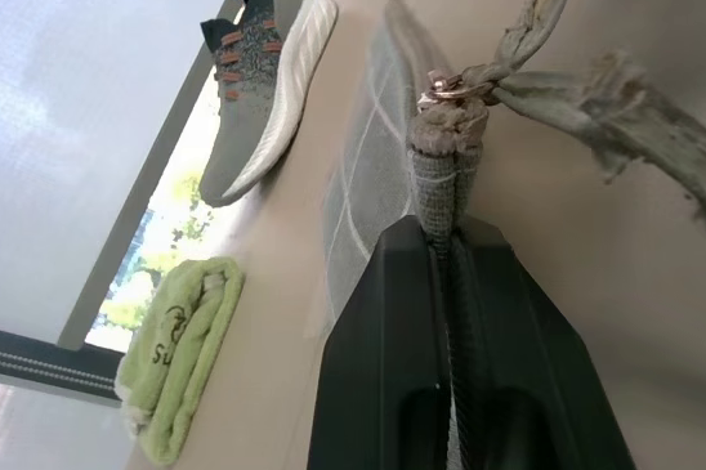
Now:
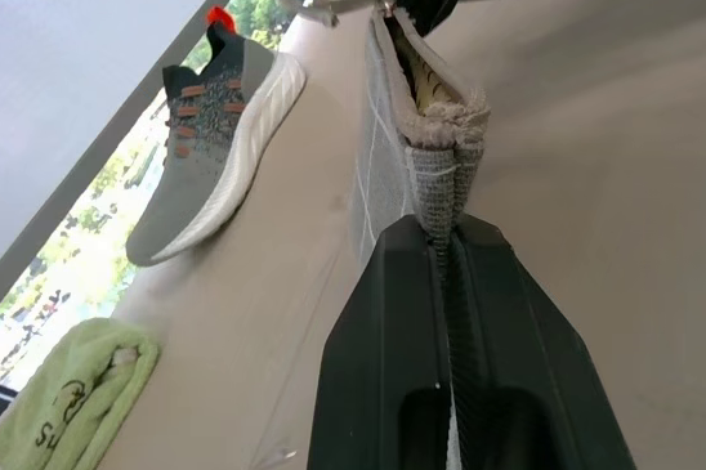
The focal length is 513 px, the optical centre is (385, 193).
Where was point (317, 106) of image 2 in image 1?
[348, 27]
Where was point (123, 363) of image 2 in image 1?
[213, 288]
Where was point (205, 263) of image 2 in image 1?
[272, 192]
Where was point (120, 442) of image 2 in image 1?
[222, 355]
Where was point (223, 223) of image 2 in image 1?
[282, 154]
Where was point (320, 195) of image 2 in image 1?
[357, 95]
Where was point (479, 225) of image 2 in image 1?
on the gripper
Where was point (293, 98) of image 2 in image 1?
[327, 29]
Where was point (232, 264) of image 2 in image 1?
[293, 184]
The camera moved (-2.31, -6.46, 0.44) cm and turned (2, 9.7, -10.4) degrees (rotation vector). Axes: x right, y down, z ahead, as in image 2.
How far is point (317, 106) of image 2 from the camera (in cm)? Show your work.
In image 1: (348, 27)
Lens distortion: small
Corrected for the turn = (348, 27) rotated by (-2, -9.7, 10.4) degrees = (290, 31)
Parallax in y = 31 - 106 = -75 px
Pixels from centre = 31 - 193 = -162 px
Depth = (focal length * move down - pixels from centre * move ahead) / parallax = (513 * (-6.46) - (-162) * 0.44) / (-75) = (-3313.98 - (-71.28)) / (-75) = -3242.7 / (-75) = 43.2 cm
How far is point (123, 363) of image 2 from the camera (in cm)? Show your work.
In image 1: (213, 288)
Lens distortion: small
Corrected for the turn = (213, 288) rotated by (-2, -9.7, 10.4) degrees = (91, 271)
Parallax in y = 271 - 363 = -92 px
Pixels from centre = 271 - 193 = 78 px
Depth = (focal length * move down - pixels from centre * move ahead) / parallax = (513 * (-6.46) - 78 * 0.44) / (-92) = (-3313.98 - 34.32) / (-92) = -3348.3 / (-92) = 36.4 cm
